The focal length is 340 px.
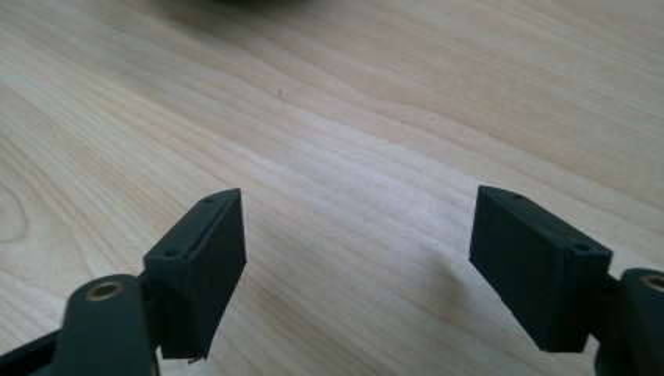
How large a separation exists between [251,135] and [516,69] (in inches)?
4.88

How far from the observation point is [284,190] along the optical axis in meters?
0.129

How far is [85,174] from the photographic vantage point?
134 millimetres

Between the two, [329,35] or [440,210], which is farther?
[329,35]

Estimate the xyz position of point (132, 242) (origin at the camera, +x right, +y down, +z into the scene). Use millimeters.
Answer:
(-71, 19, 121)

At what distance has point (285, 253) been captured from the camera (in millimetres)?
118

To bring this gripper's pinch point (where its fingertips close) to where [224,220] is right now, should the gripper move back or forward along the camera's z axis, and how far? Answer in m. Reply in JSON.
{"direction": "back", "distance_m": 0.032}

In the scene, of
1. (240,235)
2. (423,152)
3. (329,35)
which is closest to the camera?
(240,235)

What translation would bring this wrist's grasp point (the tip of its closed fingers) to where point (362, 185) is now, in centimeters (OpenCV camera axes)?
(0.3, -0.7, 1.7)

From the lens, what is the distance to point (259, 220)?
0.124 metres

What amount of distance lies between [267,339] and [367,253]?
4.2cm

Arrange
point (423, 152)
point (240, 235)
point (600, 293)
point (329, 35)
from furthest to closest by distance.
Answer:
point (329, 35) → point (423, 152) → point (240, 235) → point (600, 293)

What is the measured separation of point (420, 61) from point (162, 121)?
0.392 ft

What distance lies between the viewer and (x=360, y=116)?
145 millimetres

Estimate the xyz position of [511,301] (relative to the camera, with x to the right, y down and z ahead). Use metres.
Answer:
(0.042, 0.027, 0.079)

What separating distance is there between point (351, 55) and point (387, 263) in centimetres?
10.1

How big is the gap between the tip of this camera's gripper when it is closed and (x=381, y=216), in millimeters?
15

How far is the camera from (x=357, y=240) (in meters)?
0.120

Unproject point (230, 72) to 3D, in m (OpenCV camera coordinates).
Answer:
(-0.047, -0.054, 0.159)

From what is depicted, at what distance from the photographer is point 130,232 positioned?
12.3cm

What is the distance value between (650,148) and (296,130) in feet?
0.468

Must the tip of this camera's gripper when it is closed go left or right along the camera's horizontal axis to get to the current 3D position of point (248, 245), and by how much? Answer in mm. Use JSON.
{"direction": "left", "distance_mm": 38}

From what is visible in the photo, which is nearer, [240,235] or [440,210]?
[240,235]

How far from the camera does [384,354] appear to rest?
103mm

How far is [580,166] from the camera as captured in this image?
132 mm

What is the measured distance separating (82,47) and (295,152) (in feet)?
0.416

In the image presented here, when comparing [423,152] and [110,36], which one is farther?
[110,36]
